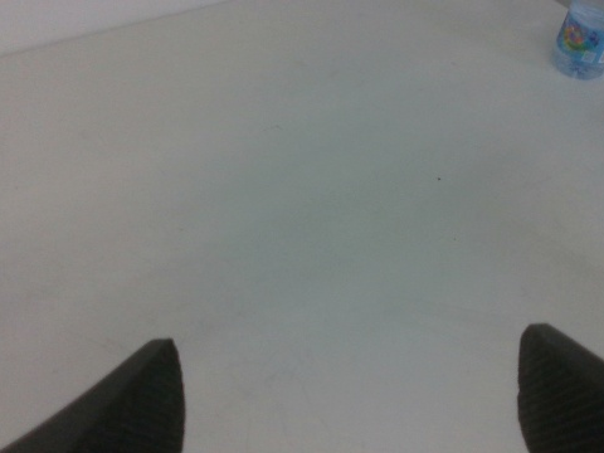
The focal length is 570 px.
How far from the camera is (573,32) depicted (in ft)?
1.903

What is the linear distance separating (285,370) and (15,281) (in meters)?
0.202

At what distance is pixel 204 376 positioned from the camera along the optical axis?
37.3 cm

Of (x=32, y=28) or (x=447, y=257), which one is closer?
(x=447, y=257)

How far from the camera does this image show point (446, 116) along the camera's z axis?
566mm

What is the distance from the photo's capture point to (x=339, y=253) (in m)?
0.447

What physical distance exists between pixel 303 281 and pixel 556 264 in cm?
20.4

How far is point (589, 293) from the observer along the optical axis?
43.0 cm

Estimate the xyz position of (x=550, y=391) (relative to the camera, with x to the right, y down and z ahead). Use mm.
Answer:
(45, 30, 101)

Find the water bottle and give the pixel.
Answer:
(592, 30)

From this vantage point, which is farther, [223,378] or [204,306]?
[204,306]

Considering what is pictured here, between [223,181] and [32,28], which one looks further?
[32,28]

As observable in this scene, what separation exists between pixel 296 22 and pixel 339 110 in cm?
17.5

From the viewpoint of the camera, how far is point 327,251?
44.8cm

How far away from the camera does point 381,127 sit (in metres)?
0.553

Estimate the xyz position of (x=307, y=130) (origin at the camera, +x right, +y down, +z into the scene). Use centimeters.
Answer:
(0.6, -9.3, 54.9)

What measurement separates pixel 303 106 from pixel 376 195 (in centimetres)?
13.9

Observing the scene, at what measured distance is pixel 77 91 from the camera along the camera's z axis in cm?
57.2
